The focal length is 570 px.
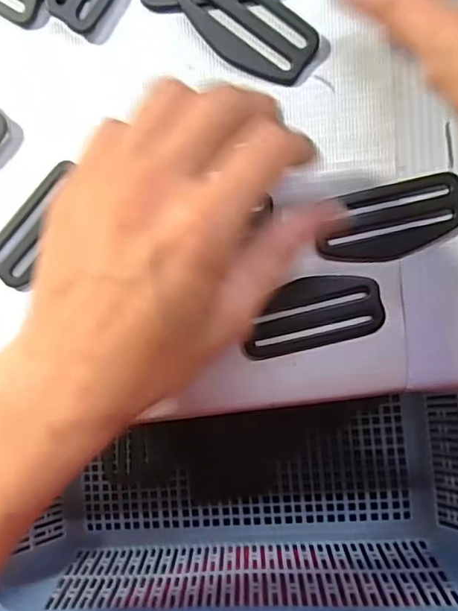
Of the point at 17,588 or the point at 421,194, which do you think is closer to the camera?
the point at 421,194

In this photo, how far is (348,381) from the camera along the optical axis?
0.838 feet

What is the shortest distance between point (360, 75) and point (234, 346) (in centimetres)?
12.1

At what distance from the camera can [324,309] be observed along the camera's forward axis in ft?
0.826

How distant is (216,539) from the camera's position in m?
0.424

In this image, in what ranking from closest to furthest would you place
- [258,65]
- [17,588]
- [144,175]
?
1. [144,175]
2. [258,65]
3. [17,588]

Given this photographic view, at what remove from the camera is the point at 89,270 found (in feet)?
0.564

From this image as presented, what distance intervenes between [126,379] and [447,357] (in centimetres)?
14.6

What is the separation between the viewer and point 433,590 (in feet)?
1.139

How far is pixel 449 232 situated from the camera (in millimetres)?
251

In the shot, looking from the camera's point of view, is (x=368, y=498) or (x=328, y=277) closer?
(x=328, y=277)

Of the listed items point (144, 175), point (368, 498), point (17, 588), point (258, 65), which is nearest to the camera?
point (144, 175)

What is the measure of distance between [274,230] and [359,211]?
0.064 m

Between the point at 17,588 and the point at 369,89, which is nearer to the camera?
the point at 369,89

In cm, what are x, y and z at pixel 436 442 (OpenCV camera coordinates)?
(14.5, 9.9, 41.5)

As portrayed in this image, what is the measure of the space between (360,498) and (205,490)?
115 millimetres

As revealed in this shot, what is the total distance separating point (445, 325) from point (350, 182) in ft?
0.237

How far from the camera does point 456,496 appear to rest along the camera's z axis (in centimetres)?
39.4

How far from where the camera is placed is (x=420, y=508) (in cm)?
41.8

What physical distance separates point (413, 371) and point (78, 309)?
0.151 m

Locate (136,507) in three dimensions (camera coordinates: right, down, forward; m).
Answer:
(-0.072, 0.158, 0.427)

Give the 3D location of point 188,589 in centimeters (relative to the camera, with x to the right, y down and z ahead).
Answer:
(-2.7, 18.6, 35.6)

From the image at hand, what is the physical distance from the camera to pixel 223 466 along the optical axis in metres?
0.433
